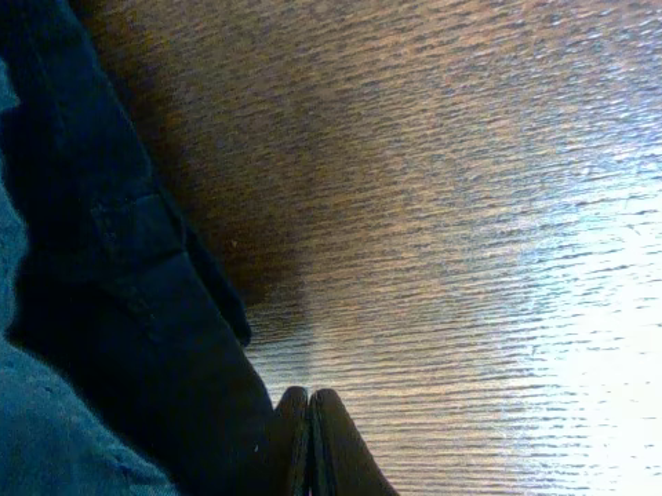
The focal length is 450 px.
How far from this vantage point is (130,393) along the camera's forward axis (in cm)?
11.0

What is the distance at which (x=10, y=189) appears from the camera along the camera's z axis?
98mm

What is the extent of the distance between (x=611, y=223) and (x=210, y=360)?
0.287ft

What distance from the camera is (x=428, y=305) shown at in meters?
0.095

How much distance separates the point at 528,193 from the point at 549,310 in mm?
25

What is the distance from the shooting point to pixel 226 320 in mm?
102

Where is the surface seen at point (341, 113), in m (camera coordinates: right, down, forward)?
(0.002, -0.025, 0.083)

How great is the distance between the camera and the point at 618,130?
76mm

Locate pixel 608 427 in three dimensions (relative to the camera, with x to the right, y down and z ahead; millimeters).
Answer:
(59, 39, 98)

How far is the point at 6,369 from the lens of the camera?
11.7cm

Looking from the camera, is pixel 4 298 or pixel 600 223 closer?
pixel 600 223

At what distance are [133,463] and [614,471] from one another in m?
0.117

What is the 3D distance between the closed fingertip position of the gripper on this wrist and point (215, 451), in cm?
3.4

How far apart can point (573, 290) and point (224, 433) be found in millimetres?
85

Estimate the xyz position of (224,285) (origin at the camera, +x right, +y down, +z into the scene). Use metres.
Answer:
(-0.024, 0.009, 0.101)

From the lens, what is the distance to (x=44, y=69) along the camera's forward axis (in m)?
0.085

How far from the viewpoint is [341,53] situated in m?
0.079

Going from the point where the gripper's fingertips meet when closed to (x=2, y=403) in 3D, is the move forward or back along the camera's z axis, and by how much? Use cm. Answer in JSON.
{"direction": "forward", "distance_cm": 2.8}

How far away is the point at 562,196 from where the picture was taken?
0.267 feet

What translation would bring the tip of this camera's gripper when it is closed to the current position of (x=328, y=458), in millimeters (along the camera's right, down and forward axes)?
(5, -5, -31)

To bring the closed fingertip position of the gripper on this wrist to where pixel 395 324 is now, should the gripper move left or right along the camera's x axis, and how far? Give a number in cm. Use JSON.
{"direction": "right", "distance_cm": 1.9}

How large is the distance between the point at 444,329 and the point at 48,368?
0.321 ft

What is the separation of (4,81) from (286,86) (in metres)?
0.059
